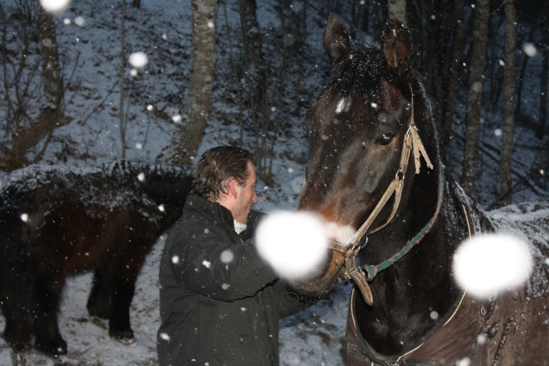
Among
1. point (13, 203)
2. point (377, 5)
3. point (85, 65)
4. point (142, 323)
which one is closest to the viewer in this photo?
point (13, 203)

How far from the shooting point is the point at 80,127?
10.3 metres

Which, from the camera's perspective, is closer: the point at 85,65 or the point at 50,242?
the point at 50,242

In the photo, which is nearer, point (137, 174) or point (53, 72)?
point (137, 174)

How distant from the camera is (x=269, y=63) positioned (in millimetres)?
15492

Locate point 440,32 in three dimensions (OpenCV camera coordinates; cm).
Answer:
(400, -363, 1139)

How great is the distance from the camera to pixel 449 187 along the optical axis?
2424 millimetres

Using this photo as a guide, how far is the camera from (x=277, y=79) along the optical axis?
12.9 meters

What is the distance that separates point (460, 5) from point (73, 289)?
10933 millimetres

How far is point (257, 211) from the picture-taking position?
9.73ft

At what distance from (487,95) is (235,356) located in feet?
73.4

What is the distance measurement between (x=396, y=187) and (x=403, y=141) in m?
0.21

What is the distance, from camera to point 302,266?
5.78 feet

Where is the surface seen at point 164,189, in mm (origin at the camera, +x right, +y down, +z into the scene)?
(-1343, 75, 5750)

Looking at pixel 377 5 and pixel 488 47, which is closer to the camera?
pixel 377 5

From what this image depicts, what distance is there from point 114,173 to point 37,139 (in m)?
3.43

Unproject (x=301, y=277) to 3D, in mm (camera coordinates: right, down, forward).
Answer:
(101, 351, 1761)

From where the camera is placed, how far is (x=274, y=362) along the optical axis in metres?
2.52

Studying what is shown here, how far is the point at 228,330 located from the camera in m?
2.38

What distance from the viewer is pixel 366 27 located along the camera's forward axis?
2128 centimetres

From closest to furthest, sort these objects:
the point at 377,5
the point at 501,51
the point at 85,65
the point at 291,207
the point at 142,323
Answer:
the point at 142,323 < the point at 291,207 < the point at 85,65 < the point at 377,5 < the point at 501,51

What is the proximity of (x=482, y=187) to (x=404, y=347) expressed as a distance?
39.5 ft

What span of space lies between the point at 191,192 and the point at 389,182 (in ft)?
3.80
